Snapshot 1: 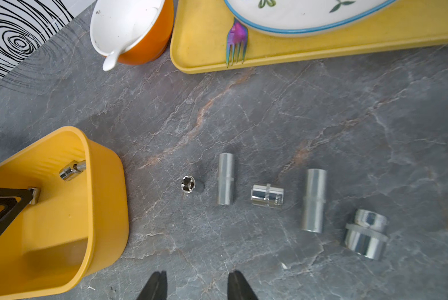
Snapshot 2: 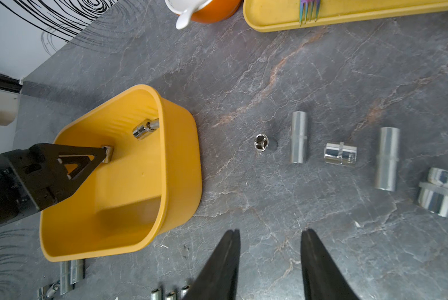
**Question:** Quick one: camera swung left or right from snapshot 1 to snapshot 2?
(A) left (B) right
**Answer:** A

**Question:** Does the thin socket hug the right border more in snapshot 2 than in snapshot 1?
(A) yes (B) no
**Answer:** A

